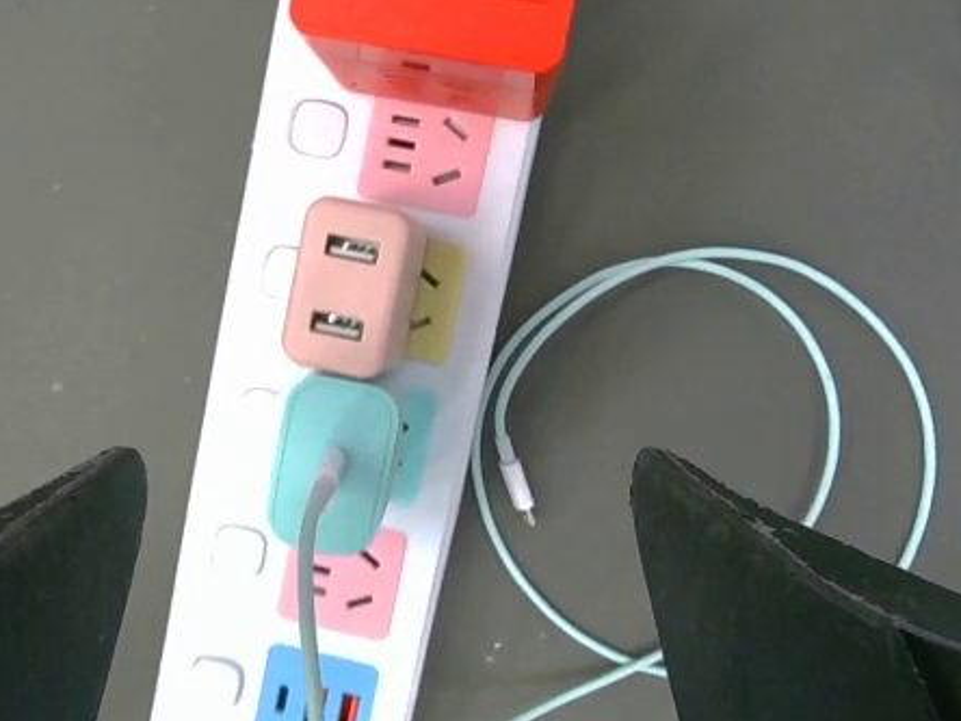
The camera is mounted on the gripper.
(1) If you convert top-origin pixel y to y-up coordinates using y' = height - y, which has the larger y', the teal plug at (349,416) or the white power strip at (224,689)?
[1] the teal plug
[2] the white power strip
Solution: [1]
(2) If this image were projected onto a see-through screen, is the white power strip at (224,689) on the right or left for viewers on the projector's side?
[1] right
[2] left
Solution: [2]
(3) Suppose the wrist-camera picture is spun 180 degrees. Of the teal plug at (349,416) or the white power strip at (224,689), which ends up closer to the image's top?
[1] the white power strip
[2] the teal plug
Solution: [1]
